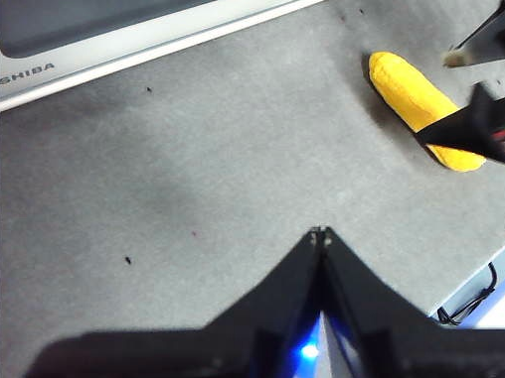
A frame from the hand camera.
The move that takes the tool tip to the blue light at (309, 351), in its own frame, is 0.3 centimetres to the left, 0.6 centimetres down and 2.6 centimetres back.
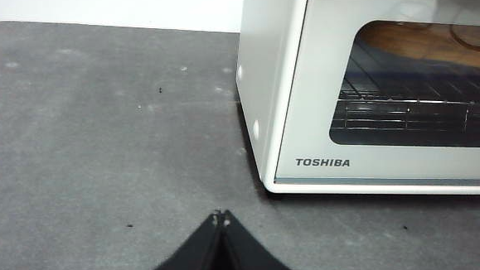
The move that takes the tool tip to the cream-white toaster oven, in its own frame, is 5.9 centimetres to the right, 3.0 centimetres up and 13.5 centimetres forward.
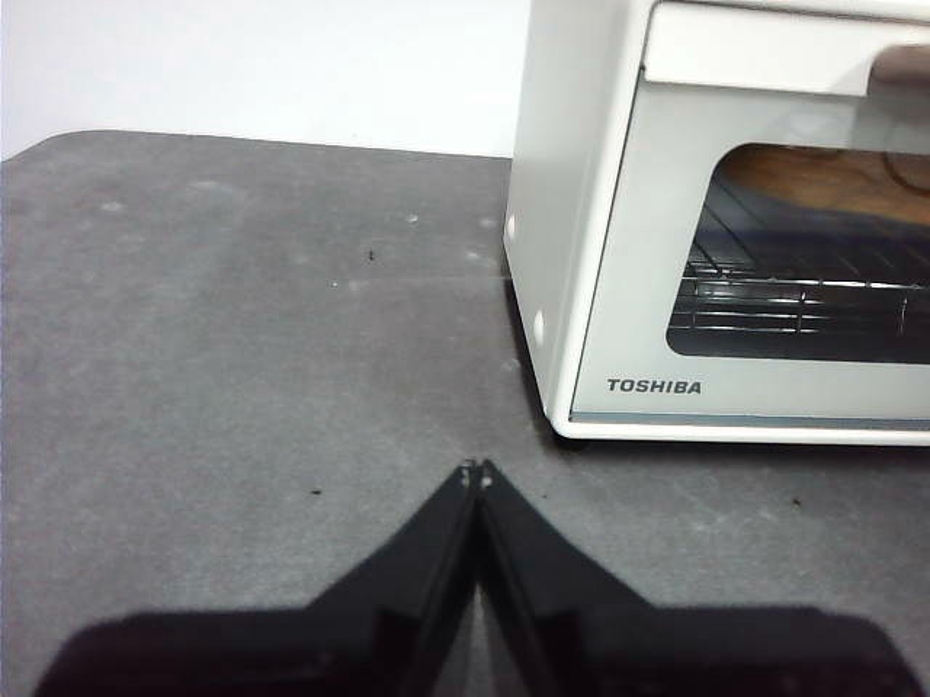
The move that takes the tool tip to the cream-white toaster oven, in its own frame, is 9.6 centimetres to the right, 6.1 centimetres up and 12.8 centimetres forward.
